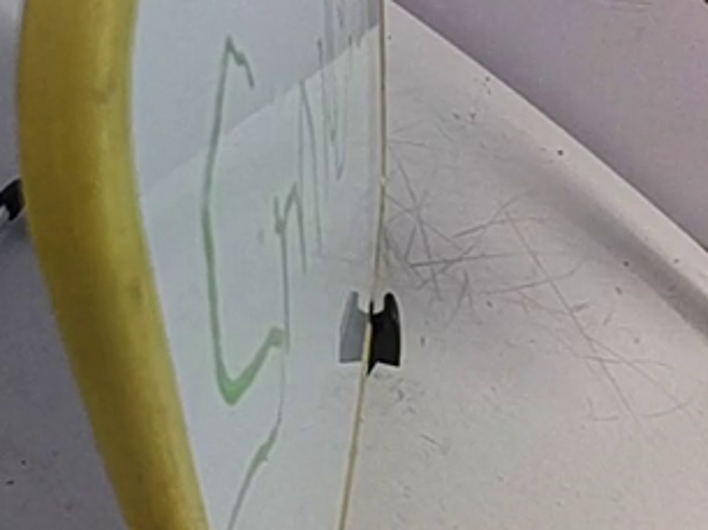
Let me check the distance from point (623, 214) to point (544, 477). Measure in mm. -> roughly 374 millimeters
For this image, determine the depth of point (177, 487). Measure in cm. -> roughly 6.4 centimeters
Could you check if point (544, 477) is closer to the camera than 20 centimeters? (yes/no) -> no
